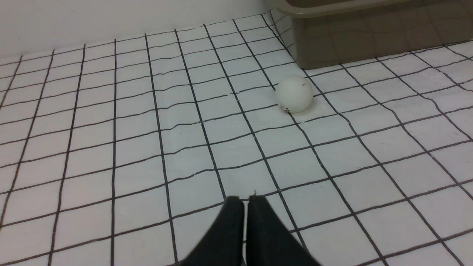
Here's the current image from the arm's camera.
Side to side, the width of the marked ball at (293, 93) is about 4.0 cm.
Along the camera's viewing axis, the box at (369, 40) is 40.8 cm out.
